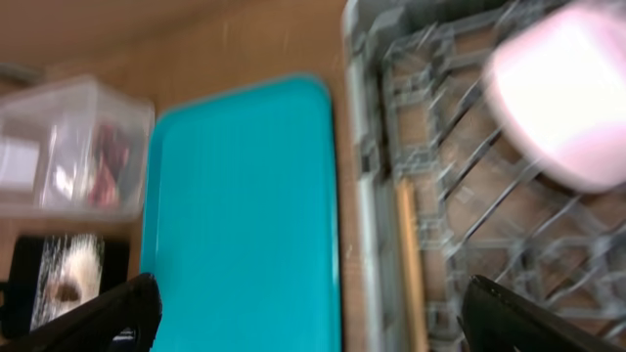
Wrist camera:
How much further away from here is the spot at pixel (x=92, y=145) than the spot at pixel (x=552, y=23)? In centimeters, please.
~23.8 centimetres
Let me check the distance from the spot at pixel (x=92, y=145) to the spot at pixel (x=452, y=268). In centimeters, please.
~45.4 centimetres
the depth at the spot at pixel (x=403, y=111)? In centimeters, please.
~32.7 centimetres
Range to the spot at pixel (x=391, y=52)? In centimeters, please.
~32.4 centimetres
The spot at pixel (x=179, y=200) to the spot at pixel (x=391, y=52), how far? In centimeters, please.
~34.2 centimetres
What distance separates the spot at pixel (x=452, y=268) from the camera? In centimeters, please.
~28.0 centimetres
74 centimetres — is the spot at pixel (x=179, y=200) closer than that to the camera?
yes
